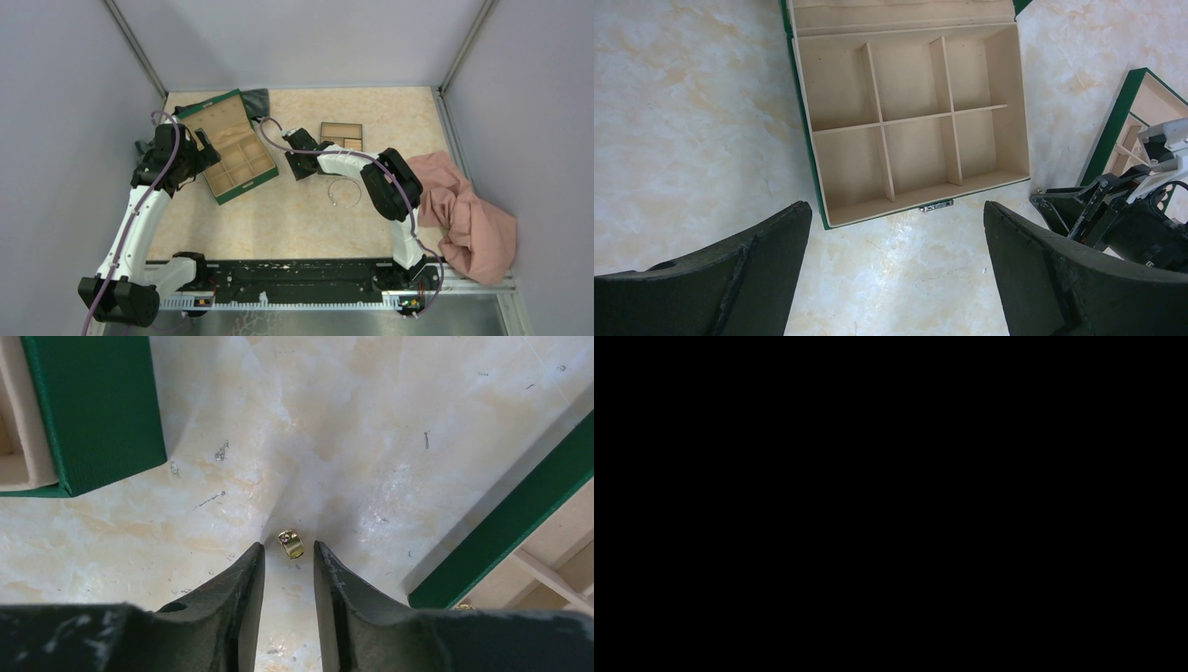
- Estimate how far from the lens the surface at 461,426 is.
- Roughly 12.8 cm.
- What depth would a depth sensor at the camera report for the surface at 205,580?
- About 16.3 cm from the camera.
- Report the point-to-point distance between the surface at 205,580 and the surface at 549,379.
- They're about 18.1 cm apart.
